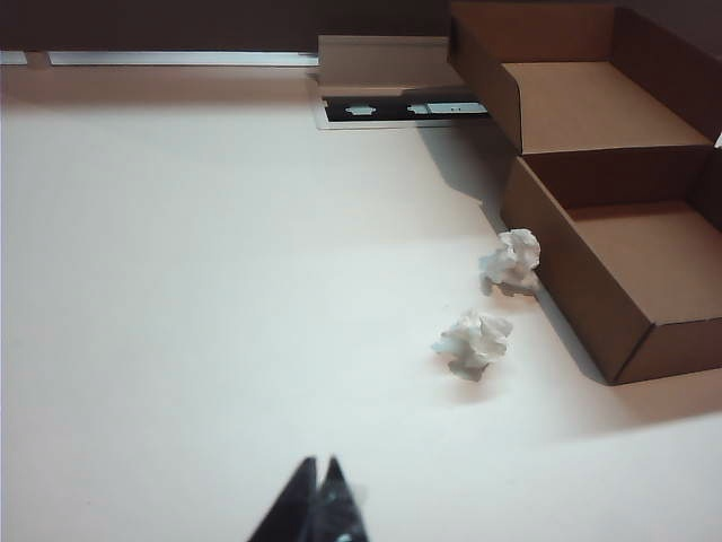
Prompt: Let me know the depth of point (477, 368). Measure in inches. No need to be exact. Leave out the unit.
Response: 13

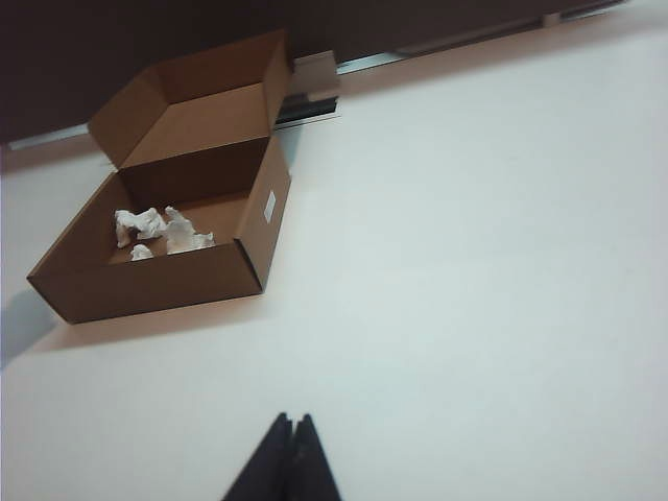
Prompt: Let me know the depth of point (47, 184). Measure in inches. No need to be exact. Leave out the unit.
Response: 29

